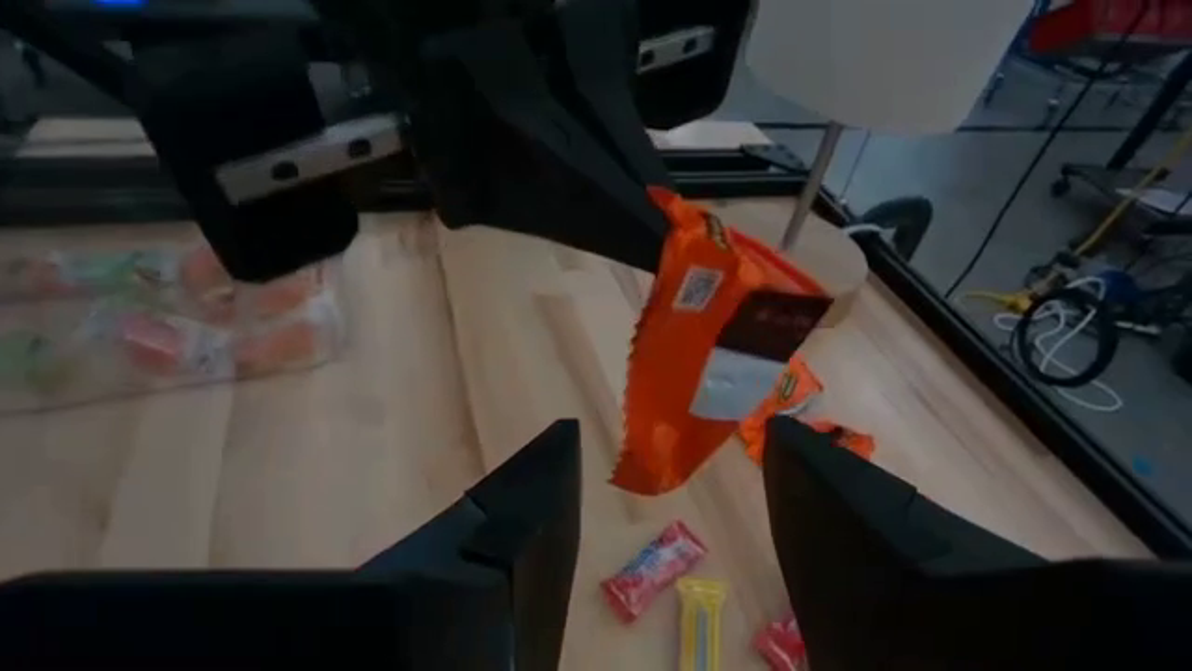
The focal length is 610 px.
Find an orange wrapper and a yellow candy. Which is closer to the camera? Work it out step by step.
Orange wrapper: pixel (734, 310), depth ~ 11.6 cm
Yellow candy: pixel (701, 593), depth ~ 30.1 cm
Compare the depths: 11.6 < 30.1
Closer: orange wrapper
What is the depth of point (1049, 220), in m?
2.623
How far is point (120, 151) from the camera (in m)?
0.518
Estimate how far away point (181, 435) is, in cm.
33.8
